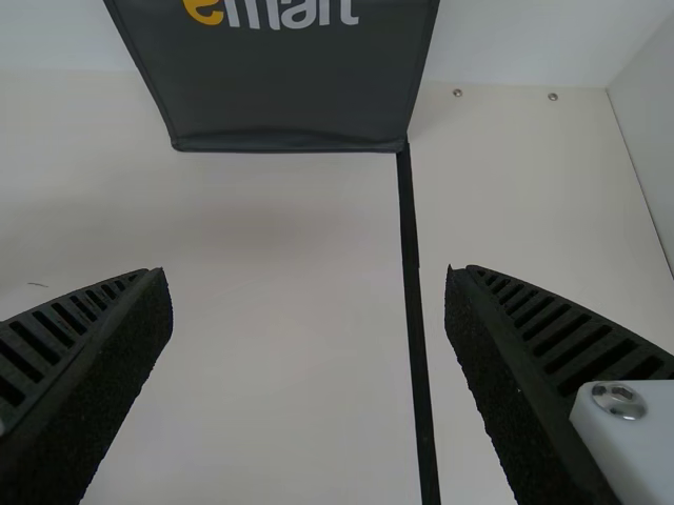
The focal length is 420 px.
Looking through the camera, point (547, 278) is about 47.4 centimeters away.
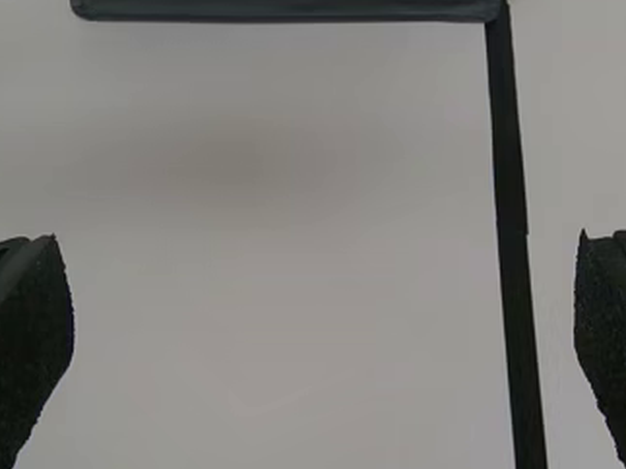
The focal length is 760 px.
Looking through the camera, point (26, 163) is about 49.2 centimeters away.
